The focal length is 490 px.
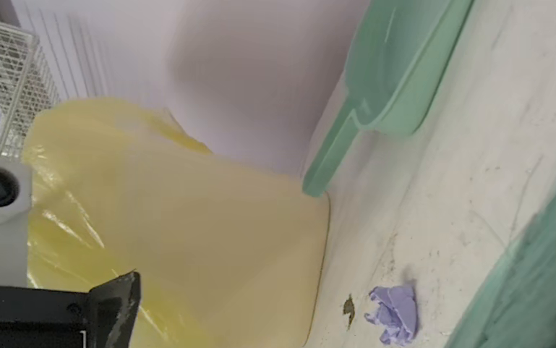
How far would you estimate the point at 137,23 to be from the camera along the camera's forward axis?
62.8 centimetres

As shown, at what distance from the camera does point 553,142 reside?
6.91 inches

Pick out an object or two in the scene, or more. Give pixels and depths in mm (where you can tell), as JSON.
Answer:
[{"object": "green dustpan", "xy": [413, 36]}, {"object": "yellow-lined bin", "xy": [209, 248], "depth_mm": 476}]

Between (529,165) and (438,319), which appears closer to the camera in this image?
(529,165)

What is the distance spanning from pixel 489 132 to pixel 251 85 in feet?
1.590

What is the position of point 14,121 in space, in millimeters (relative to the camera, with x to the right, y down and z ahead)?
(-354, -60, 794)

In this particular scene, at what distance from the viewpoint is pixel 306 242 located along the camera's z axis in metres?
0.496

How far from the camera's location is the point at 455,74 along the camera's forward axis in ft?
0.911

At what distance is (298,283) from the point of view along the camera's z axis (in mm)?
494

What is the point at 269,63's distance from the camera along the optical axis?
640mm

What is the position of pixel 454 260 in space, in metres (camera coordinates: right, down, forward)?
(0.089, 0.040, 0.232)

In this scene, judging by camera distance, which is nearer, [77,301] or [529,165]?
[529,165]

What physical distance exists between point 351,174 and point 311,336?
164 millimetres

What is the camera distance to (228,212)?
0.484 m

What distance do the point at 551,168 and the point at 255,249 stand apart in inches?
13.51

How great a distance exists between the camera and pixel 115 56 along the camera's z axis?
2.257ft

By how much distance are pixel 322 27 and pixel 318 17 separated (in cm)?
1.5

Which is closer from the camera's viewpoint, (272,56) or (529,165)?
(529,165)
